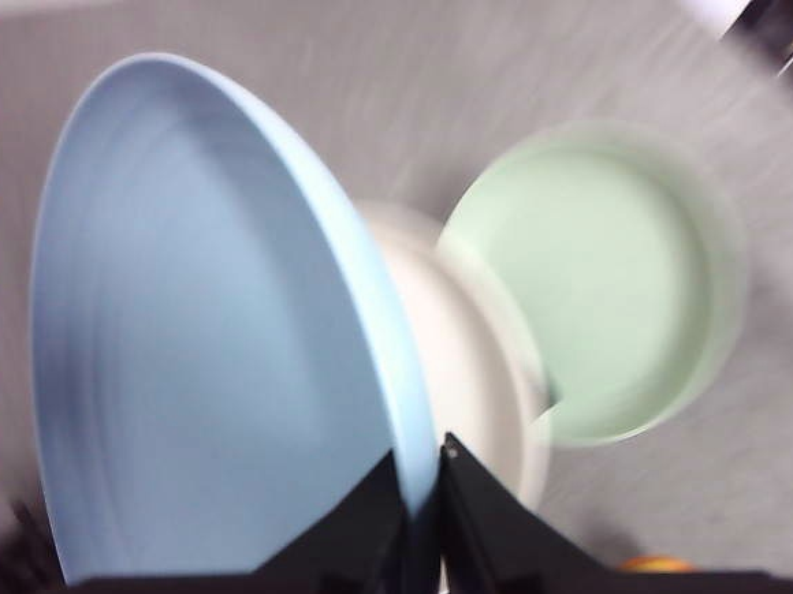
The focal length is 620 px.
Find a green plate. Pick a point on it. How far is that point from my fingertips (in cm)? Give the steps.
Where the fingertips would meet: at (428, 453), depth ≈ 13.3 cm
Green plate: at (611, 245), depth ≈ 40.0 cm
Forward = object depth − fingertip depth = 40.0 − 13.3 = 26.7 cm
Right of the fingertips ≈ 11.8 cm
Down from the fingertips ≈ -8.1 cm
Total distance = √(forward² + right² + down²) = √(26.7² + 11.8² + (-8.1)²) = 30.3 cm
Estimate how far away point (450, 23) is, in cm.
68.4
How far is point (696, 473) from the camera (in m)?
0.487
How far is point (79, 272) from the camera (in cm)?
21.7
